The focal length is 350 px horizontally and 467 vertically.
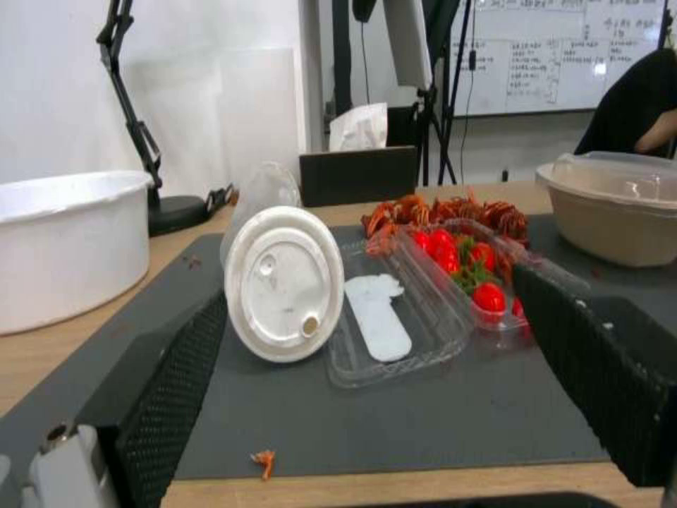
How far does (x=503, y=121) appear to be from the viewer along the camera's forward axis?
8.766ft

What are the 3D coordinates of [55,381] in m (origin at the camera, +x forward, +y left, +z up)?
(0.300, 0.250, -0.083)

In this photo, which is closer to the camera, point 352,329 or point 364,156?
point 352,329

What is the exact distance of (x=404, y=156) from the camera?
0.669 meters

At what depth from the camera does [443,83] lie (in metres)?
2.302

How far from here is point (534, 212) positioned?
0.562 m

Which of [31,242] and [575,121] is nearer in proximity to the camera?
[31,242]

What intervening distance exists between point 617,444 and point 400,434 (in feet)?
0.473

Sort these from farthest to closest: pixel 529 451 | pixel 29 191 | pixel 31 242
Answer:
pixel 29 191 → pixel 31 242 → pixel 529 451

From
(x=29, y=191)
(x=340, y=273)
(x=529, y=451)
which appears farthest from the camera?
(x=29, y=191)

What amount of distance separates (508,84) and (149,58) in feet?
7.818

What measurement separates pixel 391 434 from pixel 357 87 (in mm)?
2491

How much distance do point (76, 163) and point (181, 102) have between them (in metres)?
0.256

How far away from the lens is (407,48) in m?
1.296

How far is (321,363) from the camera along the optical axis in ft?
0.899

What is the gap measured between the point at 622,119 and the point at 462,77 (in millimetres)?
1109

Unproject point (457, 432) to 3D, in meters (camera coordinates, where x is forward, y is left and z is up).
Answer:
(0.208, -0.073, -0.081)

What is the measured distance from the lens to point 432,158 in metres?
2.317

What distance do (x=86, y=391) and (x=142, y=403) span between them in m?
0.279

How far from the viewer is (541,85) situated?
2.371m

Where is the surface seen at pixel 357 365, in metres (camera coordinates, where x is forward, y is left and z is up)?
(0.265, -0.015, -0.063)

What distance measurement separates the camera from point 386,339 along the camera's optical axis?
28.5 centimetres

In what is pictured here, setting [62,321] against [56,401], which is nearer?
[56,401]
